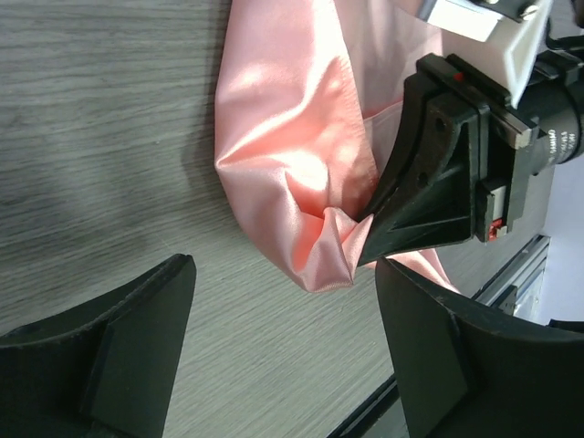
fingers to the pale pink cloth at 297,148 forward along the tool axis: 3 inches
